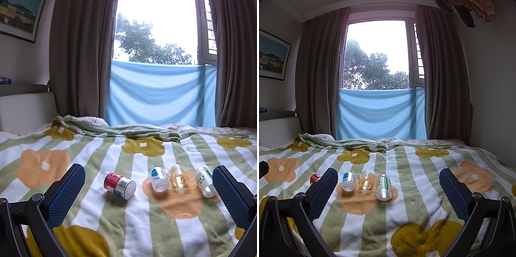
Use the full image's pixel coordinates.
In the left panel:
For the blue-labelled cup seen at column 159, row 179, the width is 5.5 centimetres.
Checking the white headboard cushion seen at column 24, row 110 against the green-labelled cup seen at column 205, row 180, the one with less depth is the green-labelled cup.
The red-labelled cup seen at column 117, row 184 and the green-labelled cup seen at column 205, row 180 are 28.3 centimetres apart.
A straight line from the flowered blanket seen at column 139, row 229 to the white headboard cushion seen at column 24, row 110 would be 101.1 centimetres long.
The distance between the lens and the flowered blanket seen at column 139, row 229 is 31.6 centimetres.
